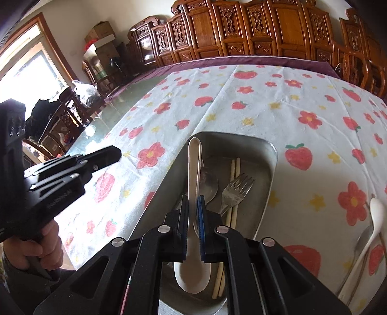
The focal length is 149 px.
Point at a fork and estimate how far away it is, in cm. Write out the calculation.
Location: (236, 190)
Edges: (225, 187), (242, 201)
Size in the image = √((242 - 225)² + (201 - 187)²) = 22 px
True size ≈ 2.7 cm
Depth = focal length · true size / size in the image = 149 · 2.7 / 22 = 18.3 cm
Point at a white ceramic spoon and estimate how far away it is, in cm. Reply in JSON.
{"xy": [195, 160], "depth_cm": 14.5}
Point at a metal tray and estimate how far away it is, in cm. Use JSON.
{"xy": [264, 184], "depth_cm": 18.8}
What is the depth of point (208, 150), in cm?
23.0
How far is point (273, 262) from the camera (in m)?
0.050
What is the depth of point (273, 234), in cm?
14.6
